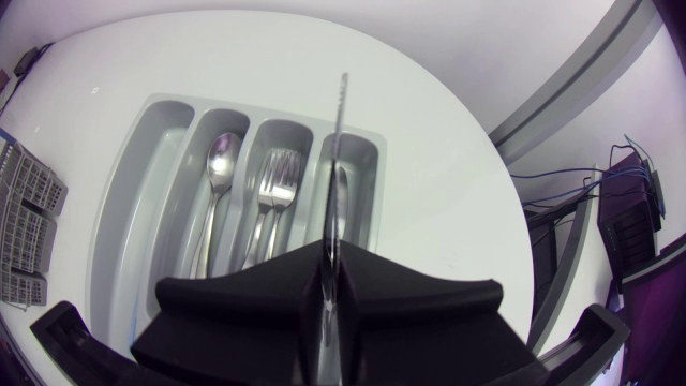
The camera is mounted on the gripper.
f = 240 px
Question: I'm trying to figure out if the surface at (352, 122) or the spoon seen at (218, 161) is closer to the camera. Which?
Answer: The spoon seen at (218, 161).

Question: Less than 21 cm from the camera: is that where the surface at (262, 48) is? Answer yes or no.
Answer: No.

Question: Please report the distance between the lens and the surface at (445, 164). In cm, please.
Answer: Roughly 31.3 cm.

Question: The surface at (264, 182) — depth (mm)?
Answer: Roughly 243 mm.

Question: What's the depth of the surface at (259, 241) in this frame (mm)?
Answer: Roughly 229 mm.

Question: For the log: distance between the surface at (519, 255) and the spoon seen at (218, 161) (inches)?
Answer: Roughly 16.9 in.

